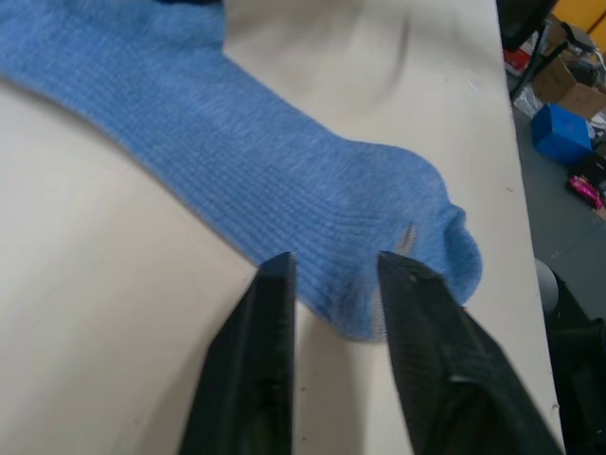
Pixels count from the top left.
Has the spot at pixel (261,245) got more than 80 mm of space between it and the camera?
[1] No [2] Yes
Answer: 2
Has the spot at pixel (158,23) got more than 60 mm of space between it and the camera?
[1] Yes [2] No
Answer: 1
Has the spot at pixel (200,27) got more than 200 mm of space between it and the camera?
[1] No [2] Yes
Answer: 1
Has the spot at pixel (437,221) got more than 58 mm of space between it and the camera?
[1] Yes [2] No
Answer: 1
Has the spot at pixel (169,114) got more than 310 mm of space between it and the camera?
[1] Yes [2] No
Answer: 2
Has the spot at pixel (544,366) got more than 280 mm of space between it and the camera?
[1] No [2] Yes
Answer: 1
